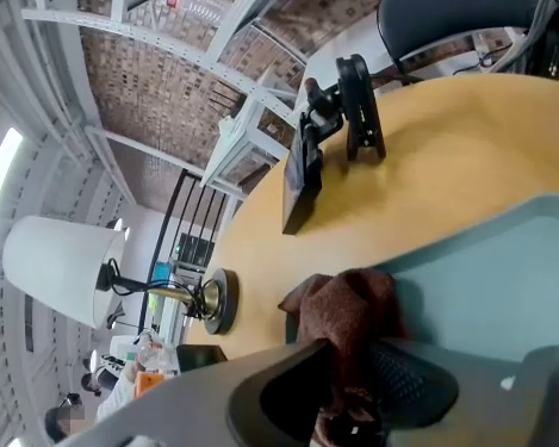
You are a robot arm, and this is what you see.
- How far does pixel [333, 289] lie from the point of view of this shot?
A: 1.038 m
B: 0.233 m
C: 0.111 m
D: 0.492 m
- C
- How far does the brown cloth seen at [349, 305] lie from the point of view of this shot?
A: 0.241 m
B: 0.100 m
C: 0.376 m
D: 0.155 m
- B
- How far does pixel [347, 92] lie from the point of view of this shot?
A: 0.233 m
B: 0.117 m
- B
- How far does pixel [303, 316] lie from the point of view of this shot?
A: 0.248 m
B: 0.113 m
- B
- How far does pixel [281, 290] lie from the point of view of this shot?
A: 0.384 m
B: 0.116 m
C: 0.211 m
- C
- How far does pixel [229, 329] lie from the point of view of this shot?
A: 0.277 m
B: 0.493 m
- A
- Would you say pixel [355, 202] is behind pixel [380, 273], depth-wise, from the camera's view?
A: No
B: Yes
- B
